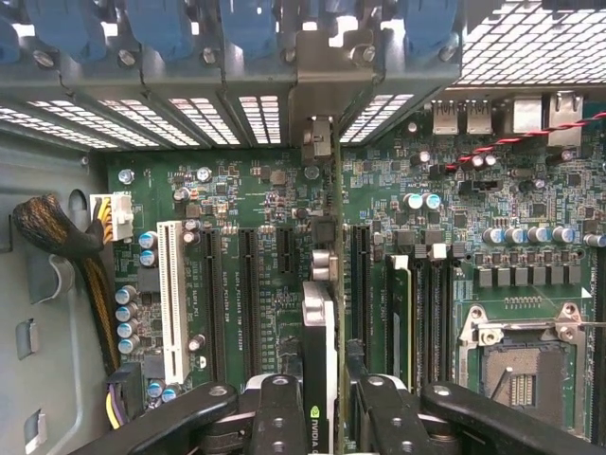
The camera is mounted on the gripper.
**How far away does the gpu at (x=318, y=331) sit from the point where this was shot? No need to be exact. Answer in a sentence.**
The scene depth at the gpu at (x=318, y=331) is 136 mm.

**how far is the spot at (x=169, y=390) from the processor socket at (x=521, y=375) in real life
No need to be exact. Answer in a sentence.**
The actual distance between the processor socket at (x=521, y=375) and the spot at (x=169, y=390) is close to 201 mm.

**depth from camera for the motherboard at (x=237, y=199)
No need to be exact. Answer in a sentence.**
The estimated depth of the motherboard at (x=237, y=199) from the camera is 204 mm.

